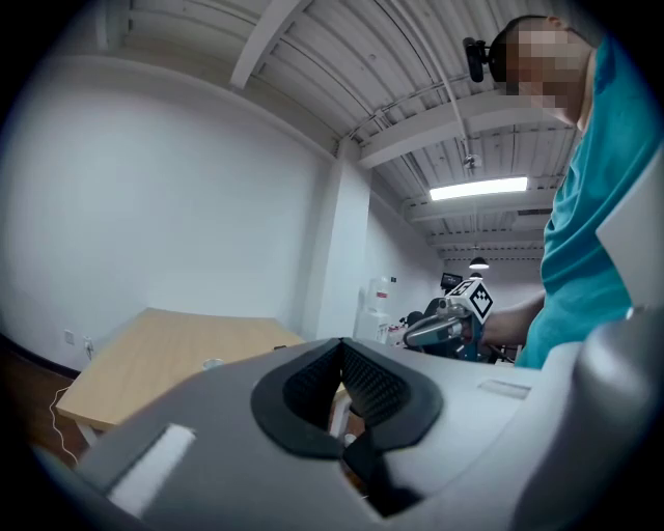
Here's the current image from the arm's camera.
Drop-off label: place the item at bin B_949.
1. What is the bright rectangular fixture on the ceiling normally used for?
Lighting the room
2. Distance of the point located at (213,363) from the lens? Use meters. Roughly is fine.
about 0.4 metres
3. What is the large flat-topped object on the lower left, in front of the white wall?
It is a table with a light wood top.
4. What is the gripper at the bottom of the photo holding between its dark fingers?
The gripper isn't holding anything.
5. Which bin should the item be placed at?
The item should be placed at bin B_949.
